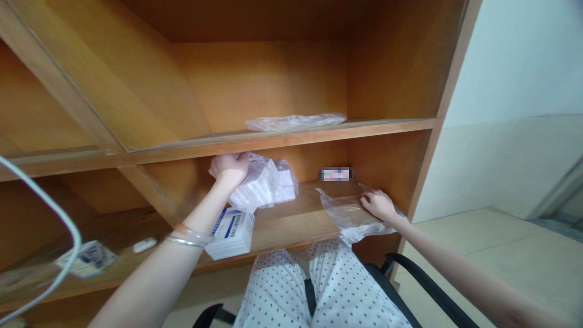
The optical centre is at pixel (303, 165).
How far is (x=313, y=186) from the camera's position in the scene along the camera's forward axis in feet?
2.095

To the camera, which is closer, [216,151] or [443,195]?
[216,151]

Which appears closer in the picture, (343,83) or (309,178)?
(343,83)

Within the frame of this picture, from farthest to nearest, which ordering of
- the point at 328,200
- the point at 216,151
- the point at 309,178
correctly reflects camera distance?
the point at 309,178, the point at 328,200, the point at 216,151

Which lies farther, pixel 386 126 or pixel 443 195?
pixel 443 195

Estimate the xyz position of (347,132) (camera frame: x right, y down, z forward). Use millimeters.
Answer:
(75, -76, 254)

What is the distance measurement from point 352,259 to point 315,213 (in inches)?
8.86

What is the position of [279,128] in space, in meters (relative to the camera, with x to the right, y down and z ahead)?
(-0.057, -0.113, 0.342)

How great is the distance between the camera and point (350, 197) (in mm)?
534

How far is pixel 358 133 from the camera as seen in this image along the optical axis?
0.850ft

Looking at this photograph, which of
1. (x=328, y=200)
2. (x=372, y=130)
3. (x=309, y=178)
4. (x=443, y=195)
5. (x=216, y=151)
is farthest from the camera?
(x=443, y=195)

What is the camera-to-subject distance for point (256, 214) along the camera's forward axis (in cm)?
49.5

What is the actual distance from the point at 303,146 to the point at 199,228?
508mm

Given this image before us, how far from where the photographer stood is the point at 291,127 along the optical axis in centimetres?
33.9

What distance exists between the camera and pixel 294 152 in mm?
638

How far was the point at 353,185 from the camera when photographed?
24.09 inches

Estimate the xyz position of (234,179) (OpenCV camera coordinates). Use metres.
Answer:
(-0.120, 0.031, 0.255)

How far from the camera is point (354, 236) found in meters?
0.375

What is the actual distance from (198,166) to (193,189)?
0.077 m

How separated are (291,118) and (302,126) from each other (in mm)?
33

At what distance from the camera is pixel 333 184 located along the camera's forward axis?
0.633 meters

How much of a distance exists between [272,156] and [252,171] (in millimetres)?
319

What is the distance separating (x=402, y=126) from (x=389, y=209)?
284 mm
